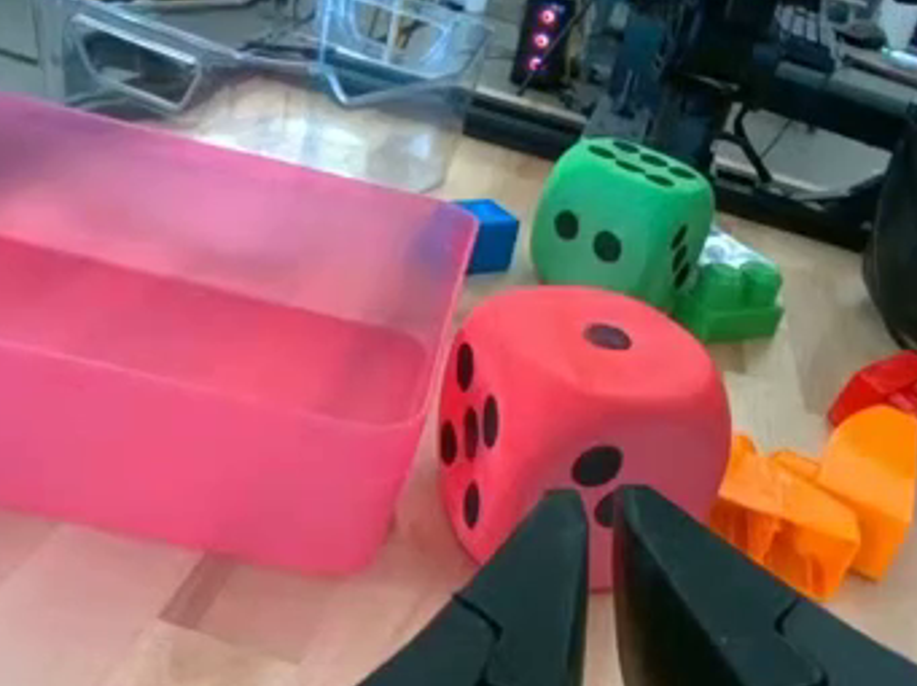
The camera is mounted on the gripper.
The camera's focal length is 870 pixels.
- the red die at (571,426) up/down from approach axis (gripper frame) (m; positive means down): 0.048
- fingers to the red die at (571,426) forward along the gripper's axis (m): 0.139
